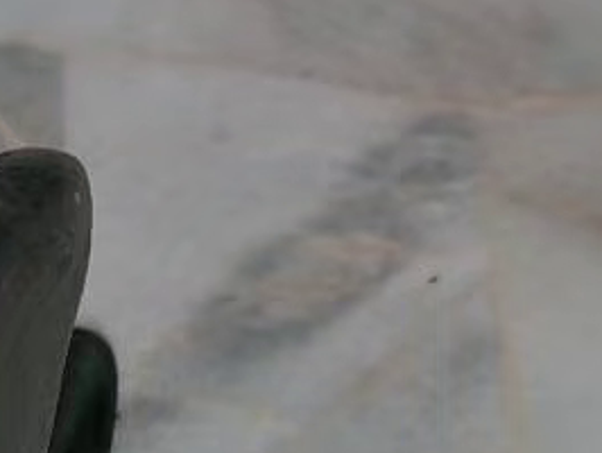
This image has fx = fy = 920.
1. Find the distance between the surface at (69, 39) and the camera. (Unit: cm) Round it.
72 centimetres
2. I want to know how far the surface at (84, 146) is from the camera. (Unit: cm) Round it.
71 centimetres
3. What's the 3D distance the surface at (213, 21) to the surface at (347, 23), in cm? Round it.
11 centimetres
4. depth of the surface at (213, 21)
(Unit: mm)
706 millimetres
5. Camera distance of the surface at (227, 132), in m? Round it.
0.69 metres
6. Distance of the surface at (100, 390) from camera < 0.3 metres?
no
